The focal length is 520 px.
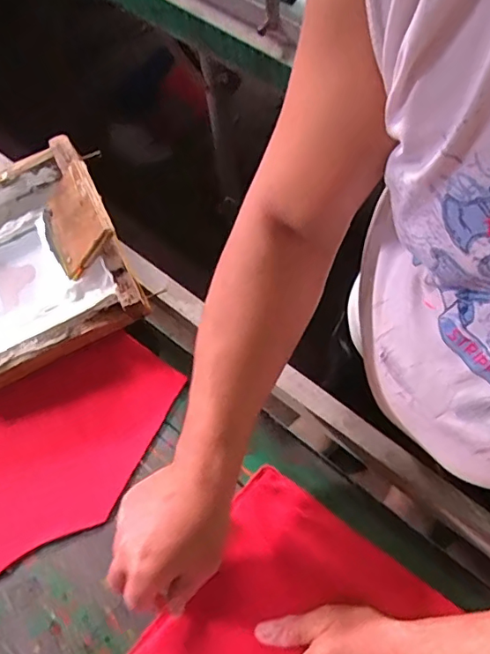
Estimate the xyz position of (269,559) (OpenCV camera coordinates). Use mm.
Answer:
(24, 229, 517)

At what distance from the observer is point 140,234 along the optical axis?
1990mm

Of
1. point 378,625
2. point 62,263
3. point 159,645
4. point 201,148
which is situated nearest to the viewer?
point 378,625

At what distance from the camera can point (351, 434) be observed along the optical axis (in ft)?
1.89

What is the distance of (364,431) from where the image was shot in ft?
1.89

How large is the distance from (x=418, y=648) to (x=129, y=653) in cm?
26.5

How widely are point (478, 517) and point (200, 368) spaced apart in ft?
1.05

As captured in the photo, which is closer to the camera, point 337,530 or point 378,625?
point 378,625

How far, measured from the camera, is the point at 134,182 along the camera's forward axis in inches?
73.42

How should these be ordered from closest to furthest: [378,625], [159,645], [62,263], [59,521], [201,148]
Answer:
[378,625] < [159,645] < [59,521] < [62,263] < [201,148]

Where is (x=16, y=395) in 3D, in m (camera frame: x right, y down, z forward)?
(-0.256, 0.076, 0.586)

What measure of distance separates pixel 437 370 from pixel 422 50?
0.23 metres

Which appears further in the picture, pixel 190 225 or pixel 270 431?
pixel 190 225

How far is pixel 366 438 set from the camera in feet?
1.88

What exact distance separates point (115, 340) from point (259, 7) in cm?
52.5

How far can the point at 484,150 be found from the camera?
0.27 meters

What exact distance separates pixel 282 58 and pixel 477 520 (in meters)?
0.67

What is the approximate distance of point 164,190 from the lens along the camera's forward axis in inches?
75.37

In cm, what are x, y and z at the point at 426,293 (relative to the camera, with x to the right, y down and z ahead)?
(13.4, -2.5, 38.8)

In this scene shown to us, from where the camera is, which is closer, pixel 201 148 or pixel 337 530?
pixel 337 530

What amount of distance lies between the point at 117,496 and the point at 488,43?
1.640 feet

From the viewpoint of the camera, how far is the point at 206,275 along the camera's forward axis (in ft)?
7.25

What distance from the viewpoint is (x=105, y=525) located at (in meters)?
0.54
